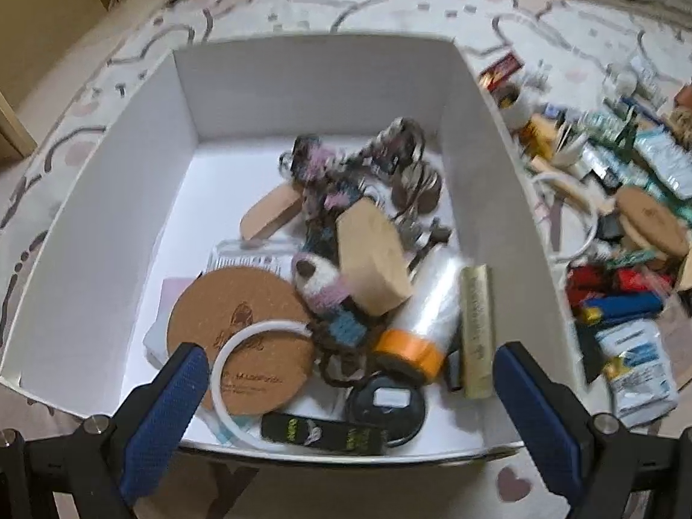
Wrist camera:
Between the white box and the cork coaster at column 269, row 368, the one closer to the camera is the cork coaster.
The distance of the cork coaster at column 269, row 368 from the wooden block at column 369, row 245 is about 9.6 cm.
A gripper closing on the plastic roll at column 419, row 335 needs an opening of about 3.6 cm.
